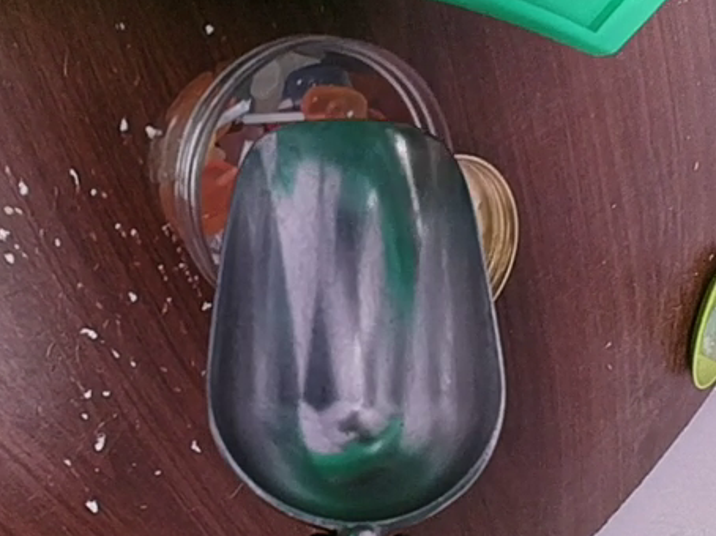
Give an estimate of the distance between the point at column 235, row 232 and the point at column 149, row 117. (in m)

That's roughly 0.094 m.

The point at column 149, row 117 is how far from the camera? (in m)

It's 0.169 m away.

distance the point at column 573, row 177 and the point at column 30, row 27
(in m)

Straight line: 0.280 m.

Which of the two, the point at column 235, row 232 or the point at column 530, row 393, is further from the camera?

The point at column 530, row 393 is more distant.

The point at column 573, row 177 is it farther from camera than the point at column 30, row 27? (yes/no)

yes

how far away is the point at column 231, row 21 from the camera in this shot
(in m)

It's about 0.175 m away.

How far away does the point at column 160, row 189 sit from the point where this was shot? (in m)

About 0.179 m from the camera.

